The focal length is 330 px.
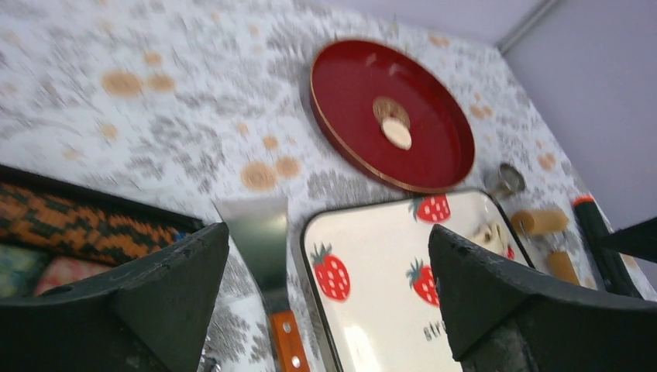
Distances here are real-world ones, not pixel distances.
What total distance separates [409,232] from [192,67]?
0.349 metres

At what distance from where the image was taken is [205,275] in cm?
12.4

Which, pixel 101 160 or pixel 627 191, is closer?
pixel 101 160

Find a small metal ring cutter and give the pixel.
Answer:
(505, 180)

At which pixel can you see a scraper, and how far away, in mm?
(259, 232), 351 mm

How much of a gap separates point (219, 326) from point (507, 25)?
92.9 cm

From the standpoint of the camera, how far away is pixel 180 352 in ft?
0.345

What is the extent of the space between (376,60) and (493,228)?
0.343 metres

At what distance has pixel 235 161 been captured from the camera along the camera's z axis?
14.97 inches

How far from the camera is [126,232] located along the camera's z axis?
0.861ft

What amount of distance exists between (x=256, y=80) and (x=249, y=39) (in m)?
0.081

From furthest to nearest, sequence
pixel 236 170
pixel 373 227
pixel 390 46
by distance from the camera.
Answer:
1. pixel 390 46
2. pixel 373 227
3. pixel 236 170

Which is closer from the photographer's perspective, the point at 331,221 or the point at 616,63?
the point at 331,221

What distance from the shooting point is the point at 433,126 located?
0.573 meters

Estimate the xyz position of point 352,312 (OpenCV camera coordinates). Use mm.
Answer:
(23, 129, 348)

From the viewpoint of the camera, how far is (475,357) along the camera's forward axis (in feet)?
0.331

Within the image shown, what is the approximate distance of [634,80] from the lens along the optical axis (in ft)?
2.170

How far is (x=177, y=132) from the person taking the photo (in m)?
0.367

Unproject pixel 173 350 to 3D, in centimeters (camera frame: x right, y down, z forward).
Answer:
(-4.7, 4.9, 10.0)
